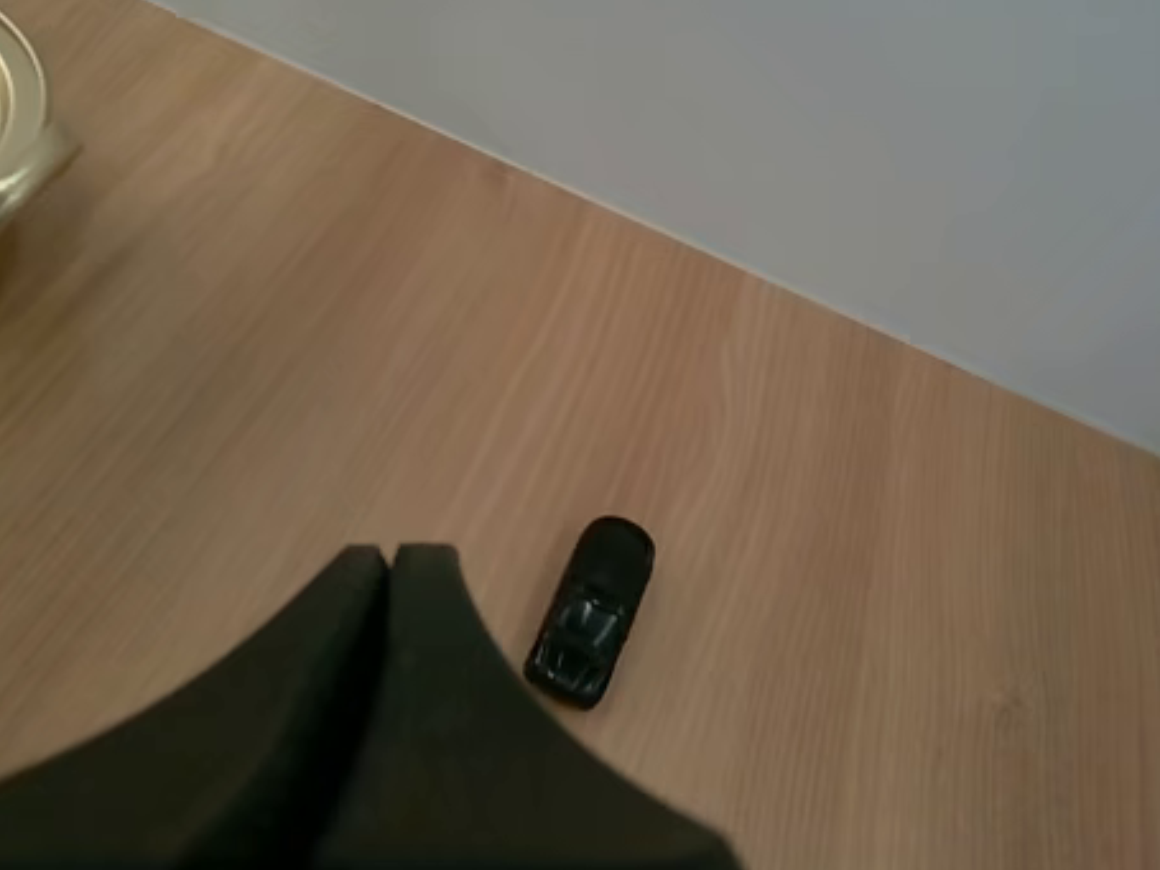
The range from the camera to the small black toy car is 32.2 cm.
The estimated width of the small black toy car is 2.8 cm.
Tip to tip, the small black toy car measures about 6.5 cm.
